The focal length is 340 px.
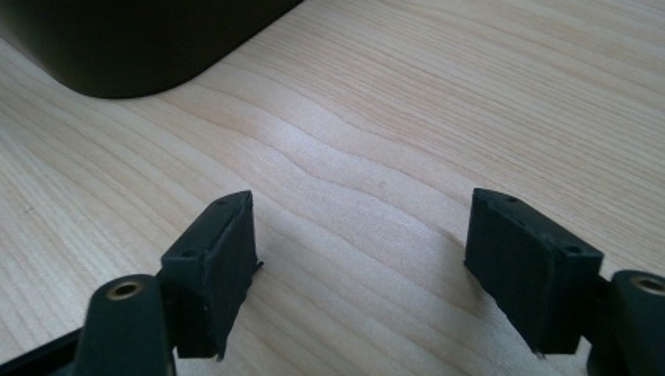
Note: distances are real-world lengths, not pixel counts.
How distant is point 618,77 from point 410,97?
0.302 ft

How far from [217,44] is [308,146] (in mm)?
64

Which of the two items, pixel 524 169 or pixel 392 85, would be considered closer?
pixel 524 169

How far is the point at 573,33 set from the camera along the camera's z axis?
0.161 metres

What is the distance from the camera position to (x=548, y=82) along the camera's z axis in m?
0.144

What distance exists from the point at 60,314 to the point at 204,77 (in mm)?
100

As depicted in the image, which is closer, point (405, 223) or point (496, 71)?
point (405, 223)

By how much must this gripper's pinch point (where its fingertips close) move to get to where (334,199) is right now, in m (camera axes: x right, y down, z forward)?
(-0.008, -0.003, 0.003)

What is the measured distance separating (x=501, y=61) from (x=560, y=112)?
34 mm

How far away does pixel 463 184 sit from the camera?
4.67 inches

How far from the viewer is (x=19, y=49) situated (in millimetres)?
143

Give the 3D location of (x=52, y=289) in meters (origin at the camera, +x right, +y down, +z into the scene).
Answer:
(-0.083, 0.030, 0.100)

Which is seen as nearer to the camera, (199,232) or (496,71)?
(199,232)

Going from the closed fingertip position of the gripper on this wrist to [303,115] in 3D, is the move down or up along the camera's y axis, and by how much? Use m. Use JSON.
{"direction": "up", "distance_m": 0.035}

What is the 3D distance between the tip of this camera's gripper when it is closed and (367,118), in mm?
41

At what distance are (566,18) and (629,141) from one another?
0.254 feet

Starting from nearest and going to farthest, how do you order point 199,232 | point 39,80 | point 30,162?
point 199,232 < point 30,162 < point 39,80

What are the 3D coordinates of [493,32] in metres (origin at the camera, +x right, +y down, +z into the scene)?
(0.077, -0.074, 0.162)

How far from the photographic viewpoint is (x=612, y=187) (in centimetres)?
11.8

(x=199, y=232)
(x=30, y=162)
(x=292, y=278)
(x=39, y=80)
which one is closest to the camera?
(x=199, y=232)

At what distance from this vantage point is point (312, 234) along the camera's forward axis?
0.109m

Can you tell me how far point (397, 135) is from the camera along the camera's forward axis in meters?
0.129

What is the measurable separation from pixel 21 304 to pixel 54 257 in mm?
14

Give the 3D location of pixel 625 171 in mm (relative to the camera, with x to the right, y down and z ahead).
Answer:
(105, -6, 121)

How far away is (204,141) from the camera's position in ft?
0.420

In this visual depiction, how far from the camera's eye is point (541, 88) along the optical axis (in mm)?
142

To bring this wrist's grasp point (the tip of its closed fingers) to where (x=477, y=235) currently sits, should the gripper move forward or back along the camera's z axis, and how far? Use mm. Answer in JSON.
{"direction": "back", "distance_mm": 28}
